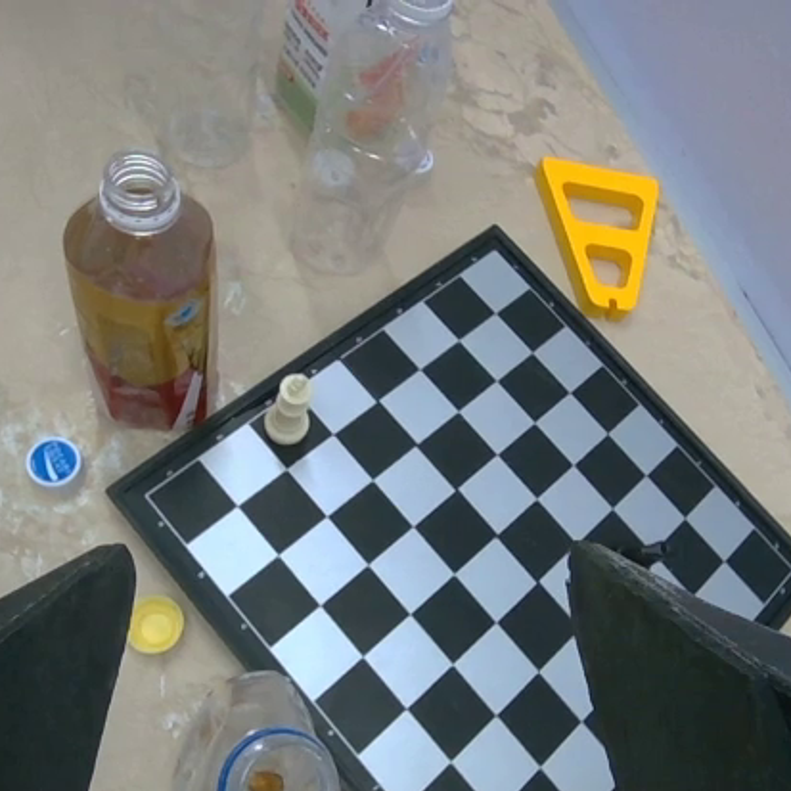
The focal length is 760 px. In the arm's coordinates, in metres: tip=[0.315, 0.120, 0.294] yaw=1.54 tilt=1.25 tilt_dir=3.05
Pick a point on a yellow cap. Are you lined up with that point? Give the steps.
Yellow cap: at (156, 627)
Where the gripper would land, going straight down: (248, 689)
Offset right in the image ≈ -0.052 m
Offset up in the image ≈ 0.030 m
Image right, in the arm's axes = (cos(yaw), sin(yaw)) = (cos(1.54), sin(1.54)) = (0.031, 1.000)
Image up, in the arm's axes = (-sin(yaw), cos(yaw)) = (-1.000, 0.031)
Move = offset right × image right + offset up × image up = -0.052 × (0.031, 1.000) + 0.030 × (-1.000, 0.031) = (-0.032, -0.051) m
Goal = tip + move = (0.315, 0.120) + (-0.032, -0.051) = (0.283, 0.069) m
Length of the move = √((-0.032)² + (-0.051)²) = 0.060 m
Lined up (within 0.02 m)? 0.060 ≥ 0.02, so no
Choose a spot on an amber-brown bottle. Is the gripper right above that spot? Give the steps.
Amber-brown bottle: at (138, 244)
Where the gripper would land, going straight down: (248, 689)
Offset right in the image ≈ -0.064 m
Offset up in the image ≈ 0.156 m
Image right, in the arm's axes = (cos(yaw), sin(yaw)) = (cos(1.54), sin(1.54)) = (0.031, 1.000)
Image up, in the arm's axes = (-sin(yaw), cos(yaw)) = (-1.000, 0.031)
Move = offset right × image right + offset up × image up = -0.064 × (0.031, 1.000) + 0.156 × (-1.000, 0.031) = (-0.158, -0.059) m
Goal = tip + move = (0.315, 0.120) + (-0.158, -0.059) = (0.157, 0.061) m
Length of the move = √((-0.158)² + (-0.059)²) = 0.169 m
Lined up (within 0.02 m)? 0.169 ≥ 0.02, so no
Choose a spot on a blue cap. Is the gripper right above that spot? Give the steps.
Blue cap: at (54, 460)
Where the gripper would land, going straight down: (248, 689)
Offset right in the image ≈ -0.114 m
Offset up in the image ≈ 0.117 m
Image right, in the arm's axes = (cos(yaw), sin(yaw)) = (cos(1.54), sin(1.54)) = (0.031, 1.000)
Image up, in the arm's axes = (-sin(yaw), cos(yaw)) = (-1.000, 0.031)
Move = offset right × image right + offset up × image up = -0.114 × (0.031, 1.000) + 0.117 × (-1.000, 0.031) = (-0.121, -0.110) m
Goal = tip + move = (0.315, 0.120) + (-0.121, -0.110) = (0.194, 0.010) m
Length of the move = √((-0.121)² + (-0.110)²) = 0.164 m
Lined up (within 0.02 m)? 0.164 ≥ 0.02, so no
